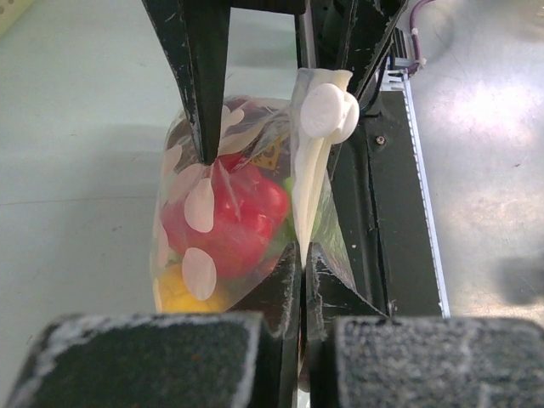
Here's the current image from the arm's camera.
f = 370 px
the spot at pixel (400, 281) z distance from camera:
36.4 cm
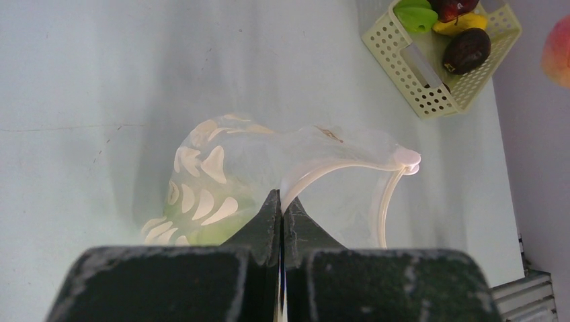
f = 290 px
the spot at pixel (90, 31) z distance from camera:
34.0 cm
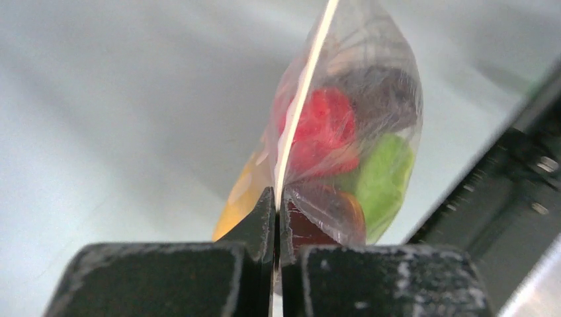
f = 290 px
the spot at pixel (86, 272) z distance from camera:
3.2 cm
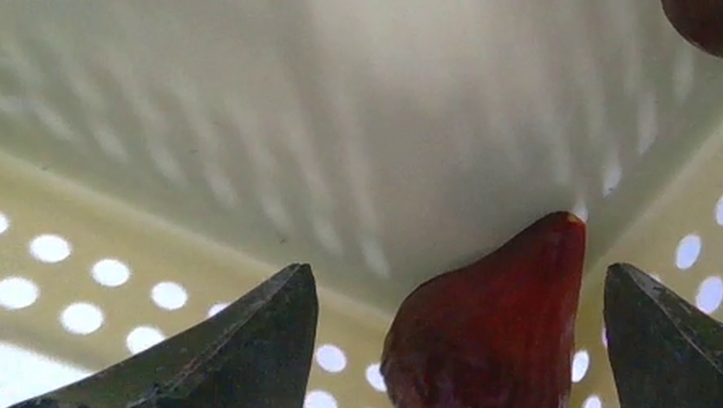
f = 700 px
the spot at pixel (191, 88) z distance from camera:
17.5 cm
